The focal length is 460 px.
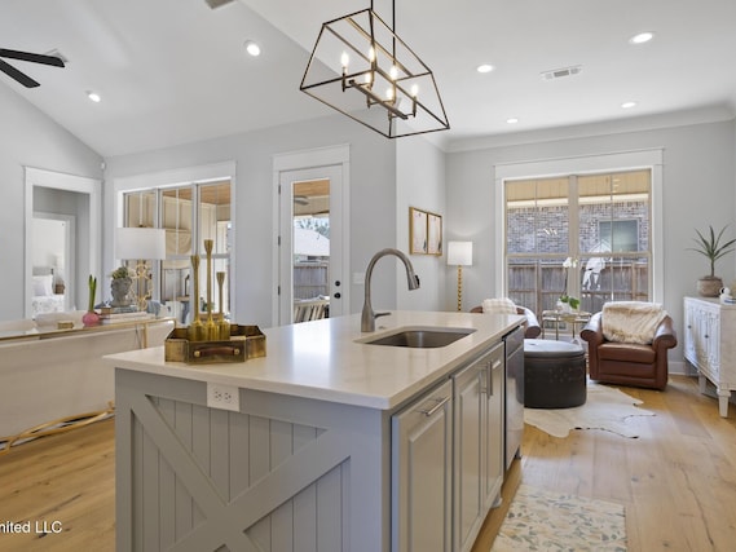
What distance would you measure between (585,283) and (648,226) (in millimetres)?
928

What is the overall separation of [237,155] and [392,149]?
2.10m

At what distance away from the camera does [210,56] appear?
4504 mm

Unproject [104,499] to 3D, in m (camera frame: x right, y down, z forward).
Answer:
(-1.36, 1.15, 2.37)

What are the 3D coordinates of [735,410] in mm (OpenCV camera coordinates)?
(3028, 1109, 3869)

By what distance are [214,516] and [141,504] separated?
35 cm

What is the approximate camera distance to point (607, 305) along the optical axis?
5.06 m

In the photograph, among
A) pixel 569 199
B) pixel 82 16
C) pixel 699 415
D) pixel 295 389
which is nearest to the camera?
pixel 295 389

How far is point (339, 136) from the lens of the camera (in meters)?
4.97

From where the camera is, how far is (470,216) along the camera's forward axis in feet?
20.1

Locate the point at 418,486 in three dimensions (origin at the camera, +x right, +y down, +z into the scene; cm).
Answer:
(14, 58, 129)

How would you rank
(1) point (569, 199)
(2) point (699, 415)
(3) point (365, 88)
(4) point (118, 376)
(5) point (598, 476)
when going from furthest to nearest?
(1) point (569, 199) → (2) point (699, 415) → (5) point (598, 476) → (3) point (365, 88) → (4) point (118, 376)

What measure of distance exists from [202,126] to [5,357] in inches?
144

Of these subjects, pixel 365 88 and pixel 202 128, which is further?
pixel 202 128

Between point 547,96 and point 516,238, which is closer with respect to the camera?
point 547,96

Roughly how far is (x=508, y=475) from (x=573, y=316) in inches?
105

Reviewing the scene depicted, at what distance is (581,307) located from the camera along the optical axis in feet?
18.8

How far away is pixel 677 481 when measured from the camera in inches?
104

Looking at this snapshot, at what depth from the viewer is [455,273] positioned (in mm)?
6156

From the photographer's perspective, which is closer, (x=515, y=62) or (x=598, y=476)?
(x=598, y=476)

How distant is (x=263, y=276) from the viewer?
17.9 feet

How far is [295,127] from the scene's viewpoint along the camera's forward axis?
5.24m

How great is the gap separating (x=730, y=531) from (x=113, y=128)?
284 inches
